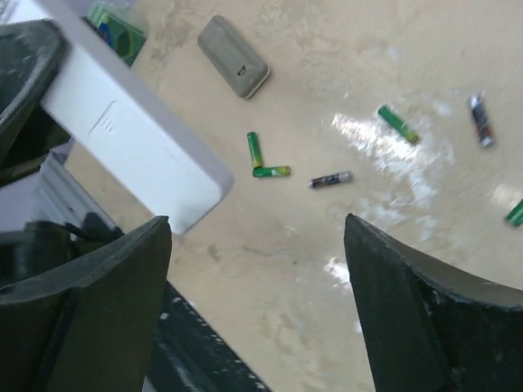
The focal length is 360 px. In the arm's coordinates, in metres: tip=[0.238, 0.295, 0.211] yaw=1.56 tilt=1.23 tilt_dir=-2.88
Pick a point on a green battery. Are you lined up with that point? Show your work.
Green battery: pixel (385, 112)
Spot straight below the gripper: (398, 249)
Error right in the picture ≈ 0.004 m
Error up in the picture ≈ 0.122 m
Picture right, in the arm's axes = (cos(yaw), sin(yaw)) = (cos(1.56), sin(1.56)) = (0.011, 1.000)
Picture up, in the arm's axes = (-sin(yaw), cos(yaw)) = (-1.000, 0.011)
Move = error right × picture right + error up × picture up = 0.004 × (0.011, 1.000) + 0.122 × (-1.000, 0.011) = (-0.122, 0.005) m
New position = tip + move = (0.238, 0.295) + (-0.122, 0.005) = (0.116, 0.300) m
Length of the move = √((-0.122)² + 0.005²) = 0.122 m
Lined up (within 0.02 m)? 0.122 ≥ 0.02, so no
